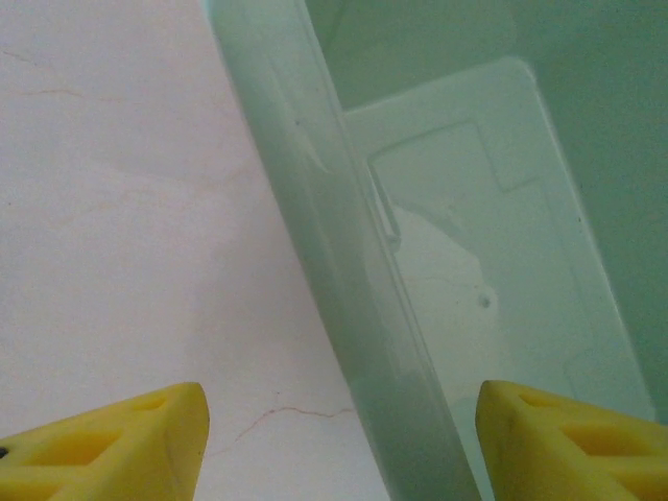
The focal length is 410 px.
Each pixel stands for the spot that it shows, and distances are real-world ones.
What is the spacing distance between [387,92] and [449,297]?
140 mm

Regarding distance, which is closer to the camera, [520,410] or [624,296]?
[520,410]

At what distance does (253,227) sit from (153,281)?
64mm

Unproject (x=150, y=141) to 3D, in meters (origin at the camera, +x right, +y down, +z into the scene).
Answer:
(-0.106, -0.062, 0.234)

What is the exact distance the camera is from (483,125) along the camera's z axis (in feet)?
0.927

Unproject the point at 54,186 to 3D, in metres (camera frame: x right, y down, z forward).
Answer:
(-0.154, -0.035, 0.223)

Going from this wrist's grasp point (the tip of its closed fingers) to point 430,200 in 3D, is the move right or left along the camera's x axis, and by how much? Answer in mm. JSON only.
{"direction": "right", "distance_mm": 62}

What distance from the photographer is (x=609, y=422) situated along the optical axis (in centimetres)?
7.0

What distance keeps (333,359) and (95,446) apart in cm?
19.2

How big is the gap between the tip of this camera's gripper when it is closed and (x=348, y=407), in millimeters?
177

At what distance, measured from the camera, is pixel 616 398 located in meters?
0.305

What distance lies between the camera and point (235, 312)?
244mm

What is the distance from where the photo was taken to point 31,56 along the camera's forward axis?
0.727ft

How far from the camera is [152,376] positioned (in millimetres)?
233

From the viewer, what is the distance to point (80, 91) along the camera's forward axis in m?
0.227

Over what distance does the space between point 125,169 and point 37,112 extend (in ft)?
0.177

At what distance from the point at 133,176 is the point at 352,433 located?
0.667ft

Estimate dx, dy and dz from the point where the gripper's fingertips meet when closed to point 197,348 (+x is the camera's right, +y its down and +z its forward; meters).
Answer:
(-0.082, 0.023, 0.146)

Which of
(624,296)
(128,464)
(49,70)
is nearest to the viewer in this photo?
(128,464)

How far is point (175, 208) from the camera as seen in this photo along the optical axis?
0.237 meters

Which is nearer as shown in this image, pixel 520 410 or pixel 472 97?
pixel 520 410

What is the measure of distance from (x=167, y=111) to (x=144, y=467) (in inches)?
8.51

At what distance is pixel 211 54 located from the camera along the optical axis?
24.2 cm

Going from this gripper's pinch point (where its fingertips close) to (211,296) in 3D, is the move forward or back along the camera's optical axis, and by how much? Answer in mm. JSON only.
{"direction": "forward", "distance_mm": 148}

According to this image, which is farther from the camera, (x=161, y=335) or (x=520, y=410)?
(x=161, y=335)

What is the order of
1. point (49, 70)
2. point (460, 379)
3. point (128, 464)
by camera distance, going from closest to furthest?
point (128, 464), point (49, 70), point (460, 379)

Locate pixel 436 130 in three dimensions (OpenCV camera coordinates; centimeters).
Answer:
(6.8, -8.0, 27.4)
